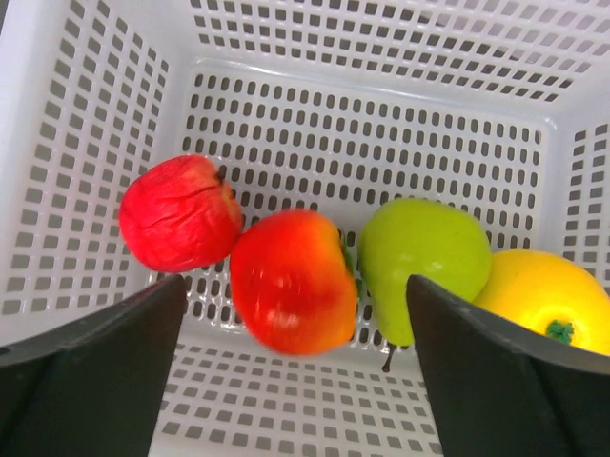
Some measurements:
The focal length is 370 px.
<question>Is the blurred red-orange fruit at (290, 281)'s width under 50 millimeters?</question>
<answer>No.</answer>
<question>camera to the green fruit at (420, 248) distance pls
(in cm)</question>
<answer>19.1 centimeters.</answer>
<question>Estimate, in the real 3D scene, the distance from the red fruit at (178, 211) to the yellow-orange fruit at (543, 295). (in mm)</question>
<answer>191 millimeters.</answer>
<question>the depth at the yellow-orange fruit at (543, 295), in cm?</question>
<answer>18.6 centimeters.</answer>
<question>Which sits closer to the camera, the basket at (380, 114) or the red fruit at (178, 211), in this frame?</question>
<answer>The red fruit.</answer>
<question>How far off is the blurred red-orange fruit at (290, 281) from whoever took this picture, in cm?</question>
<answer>18.1 centimeters.</answer>
